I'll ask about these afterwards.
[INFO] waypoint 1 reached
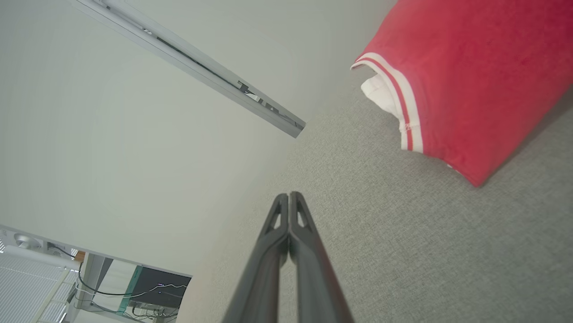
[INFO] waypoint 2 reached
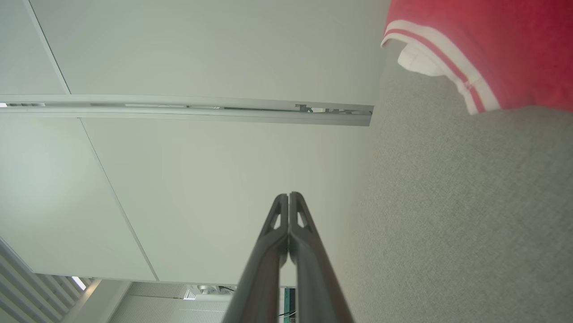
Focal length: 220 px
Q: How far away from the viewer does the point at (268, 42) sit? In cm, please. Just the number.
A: 61.5
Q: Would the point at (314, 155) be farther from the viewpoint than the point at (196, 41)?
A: yes
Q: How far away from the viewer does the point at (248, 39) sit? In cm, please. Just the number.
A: 61.2
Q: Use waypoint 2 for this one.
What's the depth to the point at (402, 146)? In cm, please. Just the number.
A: 26.2
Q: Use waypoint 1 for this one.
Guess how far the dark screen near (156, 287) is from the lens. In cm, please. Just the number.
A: 159.3
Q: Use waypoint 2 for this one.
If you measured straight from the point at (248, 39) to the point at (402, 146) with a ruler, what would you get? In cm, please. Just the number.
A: 55.1
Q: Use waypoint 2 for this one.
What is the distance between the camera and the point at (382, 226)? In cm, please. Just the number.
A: 30.0
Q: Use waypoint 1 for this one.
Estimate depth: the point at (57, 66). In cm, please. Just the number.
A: 59.5
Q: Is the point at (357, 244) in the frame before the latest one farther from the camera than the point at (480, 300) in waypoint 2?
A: yes
